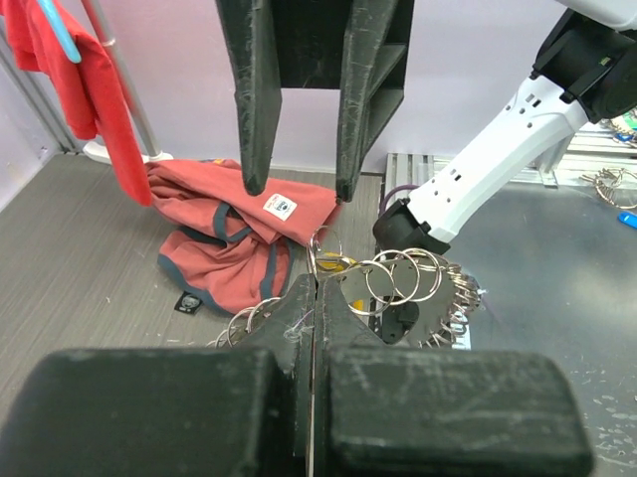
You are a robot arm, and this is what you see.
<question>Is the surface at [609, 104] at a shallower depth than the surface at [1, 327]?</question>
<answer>yes</answer>
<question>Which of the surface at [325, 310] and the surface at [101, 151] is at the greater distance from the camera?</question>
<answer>the surface at [101, 151]</answer>
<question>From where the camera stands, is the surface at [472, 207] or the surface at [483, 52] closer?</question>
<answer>the surface at [472, 207]</answer>
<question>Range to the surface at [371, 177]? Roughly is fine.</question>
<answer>74 cm</answer>
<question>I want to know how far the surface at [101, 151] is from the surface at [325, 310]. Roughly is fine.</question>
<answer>86 cm</answer>
